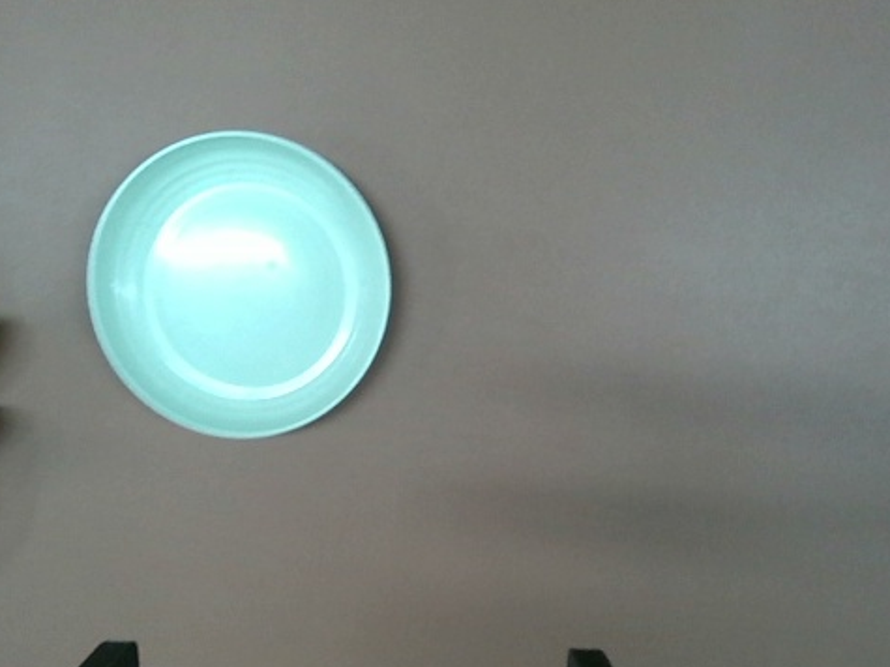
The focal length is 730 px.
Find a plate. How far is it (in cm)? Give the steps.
Location: (237, 283)
Edges: (238, 132), (238, 437)
Size in pixels = 437 - 132 = 305 px
Actual size: about 19.8 cm
Depth = focal length * actual size / size in pixels = 730 * 19.8 / 305 = 47.4 cm
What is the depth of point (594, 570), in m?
0.535
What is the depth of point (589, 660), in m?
0.142
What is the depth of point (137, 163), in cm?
48.5
